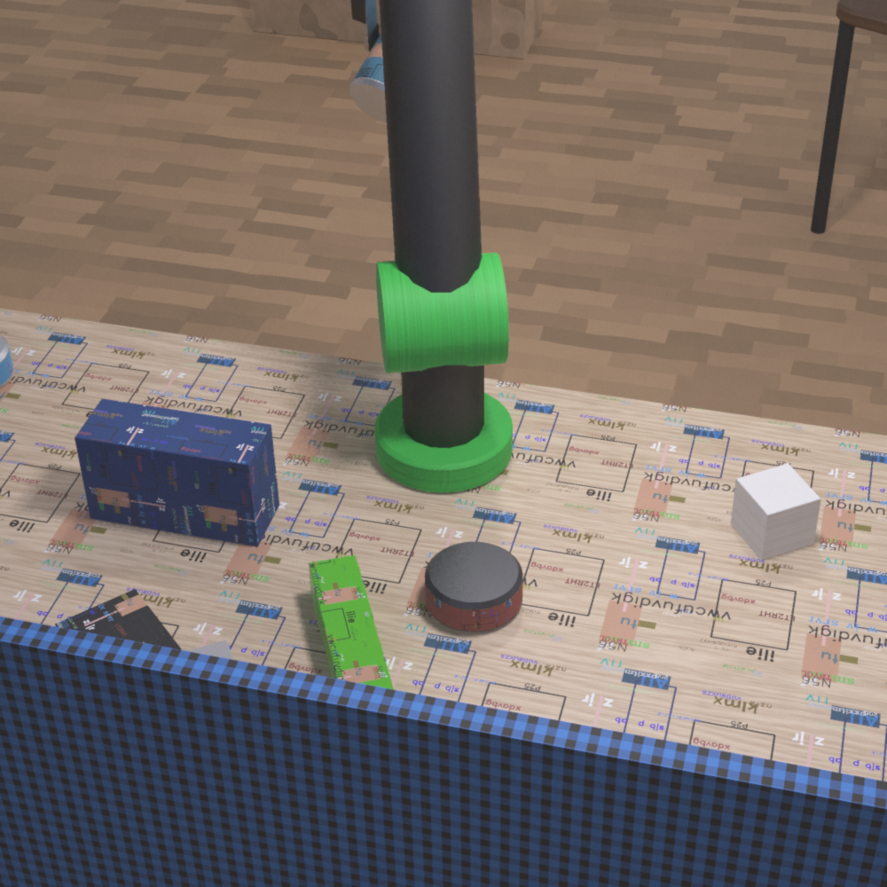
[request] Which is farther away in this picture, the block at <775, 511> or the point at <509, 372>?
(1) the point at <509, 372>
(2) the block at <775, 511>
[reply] (1) the point at <509, 372>
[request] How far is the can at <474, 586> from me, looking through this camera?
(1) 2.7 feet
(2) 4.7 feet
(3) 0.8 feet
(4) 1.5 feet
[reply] (2) 4.7 feet
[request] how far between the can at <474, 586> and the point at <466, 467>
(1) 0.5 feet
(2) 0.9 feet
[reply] (1) 0.5 feet
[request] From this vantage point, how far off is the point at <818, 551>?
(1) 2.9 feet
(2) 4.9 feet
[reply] (2) 4.9 feet
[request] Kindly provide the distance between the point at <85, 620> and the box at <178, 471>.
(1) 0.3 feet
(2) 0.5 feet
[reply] (2) 0.5 feet
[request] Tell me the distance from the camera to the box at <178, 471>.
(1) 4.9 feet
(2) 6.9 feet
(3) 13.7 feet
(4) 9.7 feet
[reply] (1) 4.9 feet
